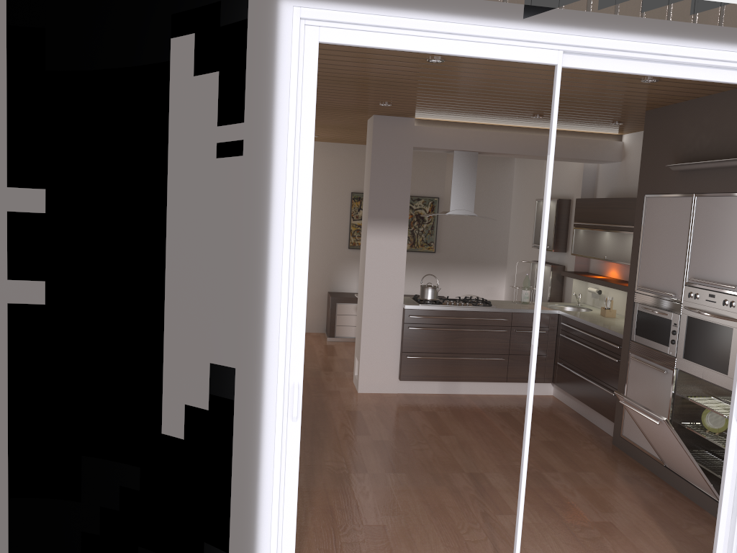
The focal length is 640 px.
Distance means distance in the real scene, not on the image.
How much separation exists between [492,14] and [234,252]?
145cm

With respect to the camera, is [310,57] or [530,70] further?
[530,70]

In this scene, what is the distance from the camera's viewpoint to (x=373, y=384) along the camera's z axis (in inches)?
249

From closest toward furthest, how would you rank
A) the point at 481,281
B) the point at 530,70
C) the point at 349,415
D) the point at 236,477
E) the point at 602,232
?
the point at 236,477, the point at 530,70, the point at 349,415, the point at 602,232, the point at 481,281

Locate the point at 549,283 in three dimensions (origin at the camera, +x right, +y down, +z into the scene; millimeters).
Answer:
(2059, 78, 7260)

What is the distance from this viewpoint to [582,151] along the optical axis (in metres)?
6.37

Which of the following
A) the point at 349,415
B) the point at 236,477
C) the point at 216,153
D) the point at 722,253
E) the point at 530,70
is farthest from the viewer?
the point at 349,415

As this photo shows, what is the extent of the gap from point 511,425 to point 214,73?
4168 millimetres

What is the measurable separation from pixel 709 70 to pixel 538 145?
3457 millimetres

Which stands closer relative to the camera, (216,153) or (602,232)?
(216,153)

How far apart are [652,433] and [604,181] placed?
3246mm

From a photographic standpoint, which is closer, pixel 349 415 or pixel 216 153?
pixel 216 153

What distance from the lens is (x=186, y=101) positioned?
2.51 meters

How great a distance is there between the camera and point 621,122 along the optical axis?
562 cm

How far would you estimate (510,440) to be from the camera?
17.2 ft

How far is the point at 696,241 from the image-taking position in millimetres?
4349

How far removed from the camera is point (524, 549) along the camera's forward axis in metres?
3.53

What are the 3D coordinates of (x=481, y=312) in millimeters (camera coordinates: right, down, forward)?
(1117, 360, 6330)

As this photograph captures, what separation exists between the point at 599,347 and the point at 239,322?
3.97 m

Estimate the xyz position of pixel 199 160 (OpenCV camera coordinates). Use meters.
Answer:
(-0.67, -0.46, 2.54)

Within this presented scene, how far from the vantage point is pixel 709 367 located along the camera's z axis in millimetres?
4157

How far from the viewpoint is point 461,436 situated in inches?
207

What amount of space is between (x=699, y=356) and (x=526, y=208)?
4799 mm
